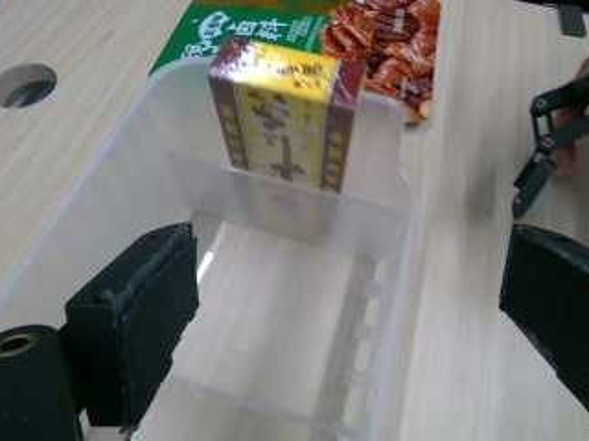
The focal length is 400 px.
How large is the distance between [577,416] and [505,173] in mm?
160

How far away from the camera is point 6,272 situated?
24.8 cm

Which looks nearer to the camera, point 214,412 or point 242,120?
point 242,120

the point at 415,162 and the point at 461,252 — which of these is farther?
the point at 415,162

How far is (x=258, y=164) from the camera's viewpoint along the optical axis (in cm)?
20.0

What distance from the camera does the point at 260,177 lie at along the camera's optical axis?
0.670 ft

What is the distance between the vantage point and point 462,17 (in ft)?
1.211

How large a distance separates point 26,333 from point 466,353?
220 millimetres

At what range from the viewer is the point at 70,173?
28.3 cm

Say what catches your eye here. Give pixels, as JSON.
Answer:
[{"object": "clear plastic bin", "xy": [404, 195]}]

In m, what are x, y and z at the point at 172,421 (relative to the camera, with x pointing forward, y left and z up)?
(0.206, 0.062, -0.103)

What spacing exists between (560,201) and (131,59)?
35.2 centimetres

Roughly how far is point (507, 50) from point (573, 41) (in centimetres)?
7.0

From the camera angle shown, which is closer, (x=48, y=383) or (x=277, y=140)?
(x=48, y=383)

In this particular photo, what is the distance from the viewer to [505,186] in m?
0.278

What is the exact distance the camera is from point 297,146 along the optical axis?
0.178 meters

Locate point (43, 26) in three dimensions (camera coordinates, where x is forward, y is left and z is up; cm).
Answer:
(36.0, 22.0, 17.0)

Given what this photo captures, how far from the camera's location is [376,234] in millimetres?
220
